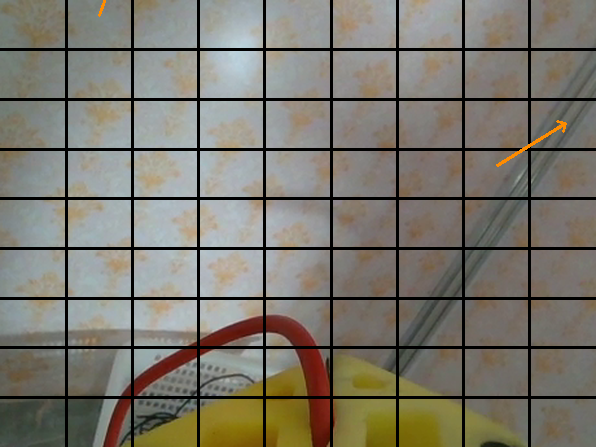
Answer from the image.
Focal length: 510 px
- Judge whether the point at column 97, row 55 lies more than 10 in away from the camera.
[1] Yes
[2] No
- 1
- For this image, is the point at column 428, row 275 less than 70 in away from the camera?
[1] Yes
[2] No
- 1
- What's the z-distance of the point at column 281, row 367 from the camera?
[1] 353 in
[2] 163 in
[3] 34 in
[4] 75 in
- 3
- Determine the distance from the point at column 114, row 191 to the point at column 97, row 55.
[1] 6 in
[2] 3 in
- 1
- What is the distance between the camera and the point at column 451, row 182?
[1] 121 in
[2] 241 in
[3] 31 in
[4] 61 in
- 3
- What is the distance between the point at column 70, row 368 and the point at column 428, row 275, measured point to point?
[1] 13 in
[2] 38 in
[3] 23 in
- 3
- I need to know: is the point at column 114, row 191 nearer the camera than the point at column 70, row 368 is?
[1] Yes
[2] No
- 1
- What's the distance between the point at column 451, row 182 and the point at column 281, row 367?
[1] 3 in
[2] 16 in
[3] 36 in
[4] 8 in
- 2
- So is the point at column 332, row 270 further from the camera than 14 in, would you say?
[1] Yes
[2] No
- 1
